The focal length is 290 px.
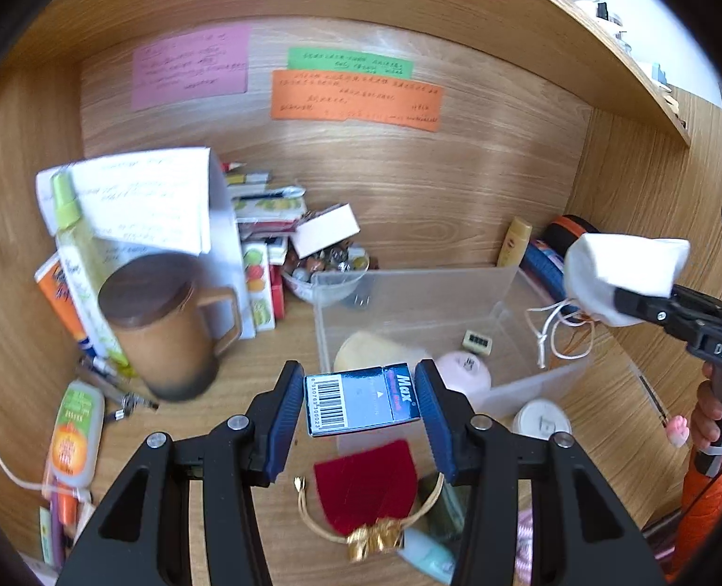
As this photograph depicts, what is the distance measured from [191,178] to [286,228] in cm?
12.1

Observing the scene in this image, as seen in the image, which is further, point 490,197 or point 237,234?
point 490,197

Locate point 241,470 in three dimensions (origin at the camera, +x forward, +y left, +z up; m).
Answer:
(0.060, 0.031, -0.046)

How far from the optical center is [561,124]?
0.34 meters

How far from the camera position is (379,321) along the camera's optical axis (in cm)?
33.8

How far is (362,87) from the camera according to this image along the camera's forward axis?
0.27m

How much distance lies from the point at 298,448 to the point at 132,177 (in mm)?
242

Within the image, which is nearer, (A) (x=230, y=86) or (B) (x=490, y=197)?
(A) (x=230, y=86)

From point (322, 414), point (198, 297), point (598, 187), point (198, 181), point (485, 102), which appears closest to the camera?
point (322, 414)

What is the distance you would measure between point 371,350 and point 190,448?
0.565 feet

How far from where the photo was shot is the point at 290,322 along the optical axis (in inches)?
12.85

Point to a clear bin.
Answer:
(539, 390)

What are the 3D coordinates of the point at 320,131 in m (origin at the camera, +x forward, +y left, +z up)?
(0.298, 0.047, 0.189)

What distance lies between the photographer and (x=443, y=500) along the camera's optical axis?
153 millimetres

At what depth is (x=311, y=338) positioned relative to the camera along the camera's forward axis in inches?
12.19

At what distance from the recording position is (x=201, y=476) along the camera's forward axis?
61 mm

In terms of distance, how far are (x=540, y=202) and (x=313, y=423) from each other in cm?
51.7

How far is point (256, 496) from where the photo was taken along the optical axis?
17.0cm
